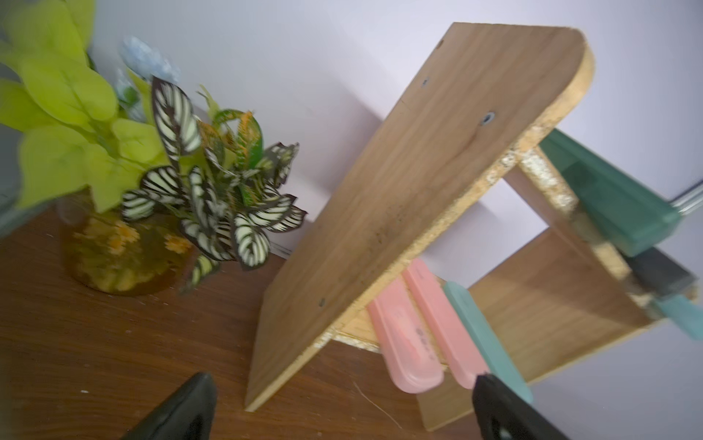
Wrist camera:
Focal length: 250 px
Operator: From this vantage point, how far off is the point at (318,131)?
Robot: About 46.9 cm.
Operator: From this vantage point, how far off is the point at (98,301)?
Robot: About 32.7 cm.
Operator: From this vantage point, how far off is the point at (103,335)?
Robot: About 30.8 cm.
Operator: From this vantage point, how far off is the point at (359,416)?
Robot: About 45.1 cm.
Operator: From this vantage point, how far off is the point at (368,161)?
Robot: About 30.2 cm.
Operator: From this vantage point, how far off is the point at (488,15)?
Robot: About 38.9 cm.
